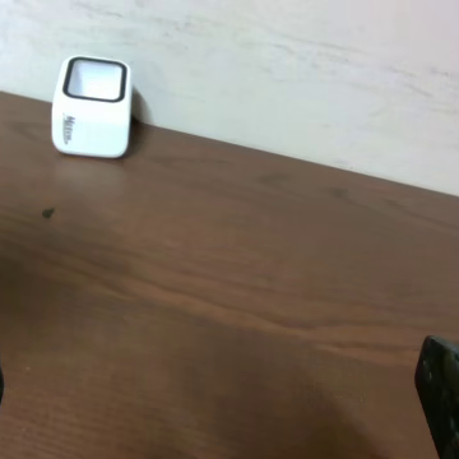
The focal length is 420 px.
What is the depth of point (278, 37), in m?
0.51
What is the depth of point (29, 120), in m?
0.55
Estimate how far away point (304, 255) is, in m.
0.40
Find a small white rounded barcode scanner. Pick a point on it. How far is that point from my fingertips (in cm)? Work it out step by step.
Where the fingertips would meet: at (200, 379), depth ≈ 9.5 cm
Small white rounded barcode scanner: at (93, 88), depth ≈ 49.3 cm
Forward = object depth - fingertip depth = 49.3 - 9.5 = 39.8 cm
Right of the fingertips ≈ -12.9 cm
Down from the fingertips ≈ -20.1 cm
Straight-line distance = sqrt(forward^2 + right^2 + down^2) = sqrt(39.8^2 + (-12.9)^2 + (-20.1)^2) = 46.4 cm
